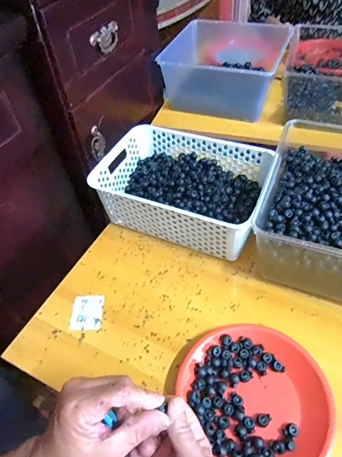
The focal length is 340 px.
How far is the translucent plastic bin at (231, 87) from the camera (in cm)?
95.5
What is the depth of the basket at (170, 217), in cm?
65.5
